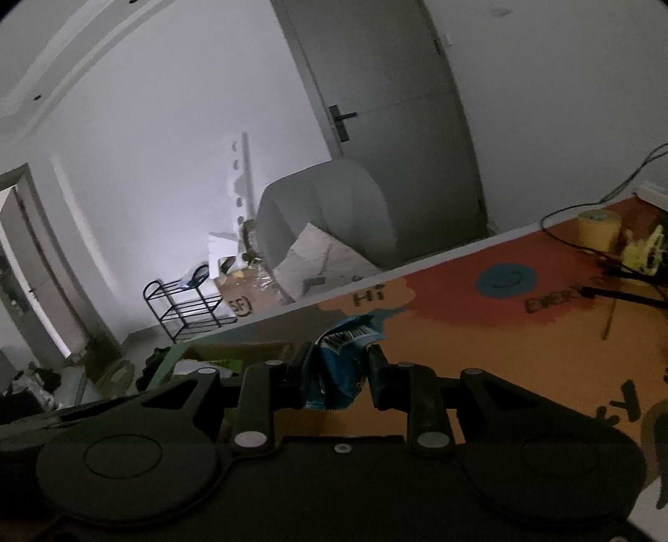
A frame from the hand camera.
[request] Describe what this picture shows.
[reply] A black gripper holds a crumpled packet over a table with a colourful patterned surface, with a grey chair, a small black rack and a door in the dim room behind.
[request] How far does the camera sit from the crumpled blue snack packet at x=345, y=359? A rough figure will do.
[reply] 12 cm.
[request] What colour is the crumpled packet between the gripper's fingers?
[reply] Blue.
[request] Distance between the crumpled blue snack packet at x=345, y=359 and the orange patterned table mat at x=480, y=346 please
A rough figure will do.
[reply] The distance is about 26 cm.
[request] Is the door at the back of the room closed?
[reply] Yes, it's closed.
